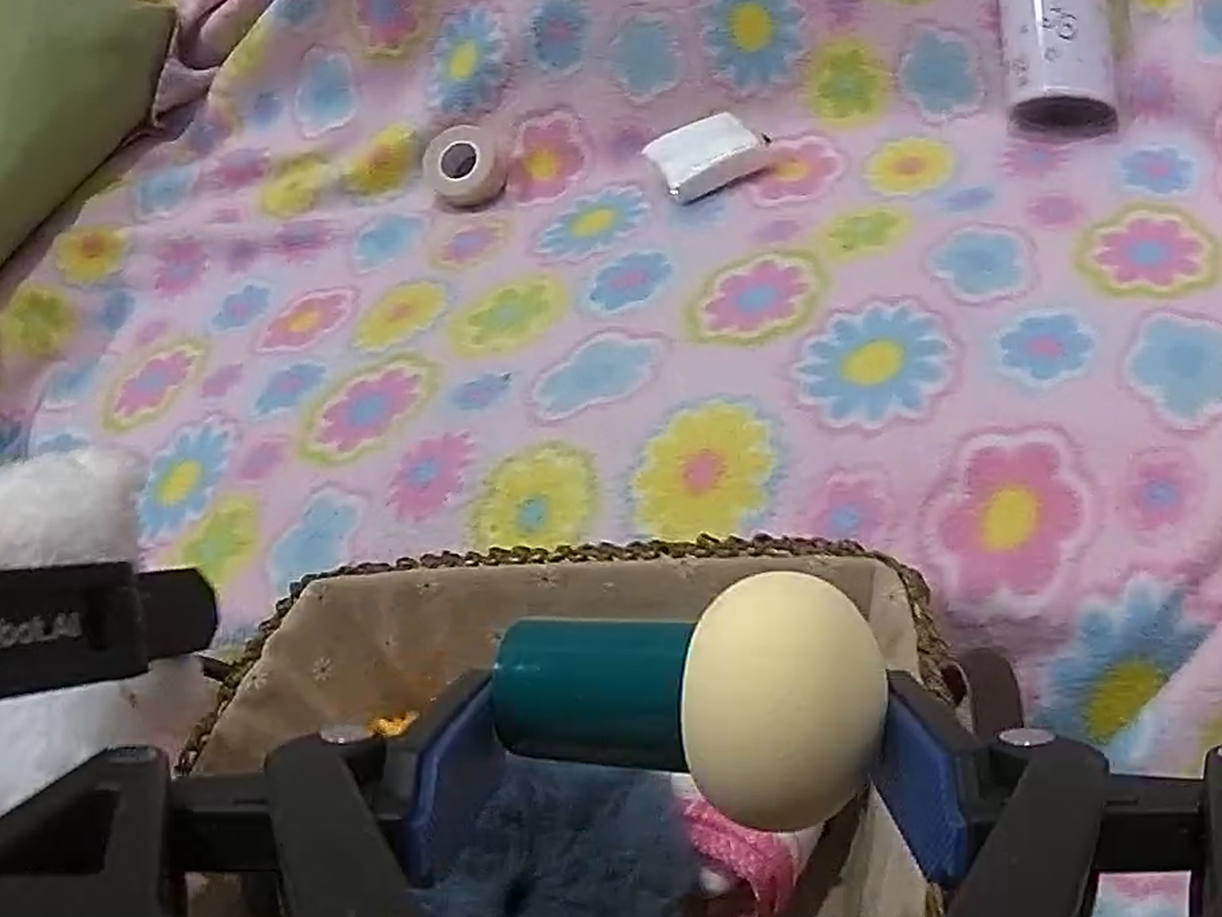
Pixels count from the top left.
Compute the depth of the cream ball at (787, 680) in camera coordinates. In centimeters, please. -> The camera is 12.0 cm from the cream ball at (787, 680).
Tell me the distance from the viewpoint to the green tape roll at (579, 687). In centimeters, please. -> About 13.0 cm.
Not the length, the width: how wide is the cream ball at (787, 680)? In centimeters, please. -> About 2.6 cm across.
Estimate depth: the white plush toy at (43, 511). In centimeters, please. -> The depth is 19.1 cm.
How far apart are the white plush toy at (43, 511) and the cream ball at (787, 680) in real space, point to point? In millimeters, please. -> About 173 mm.
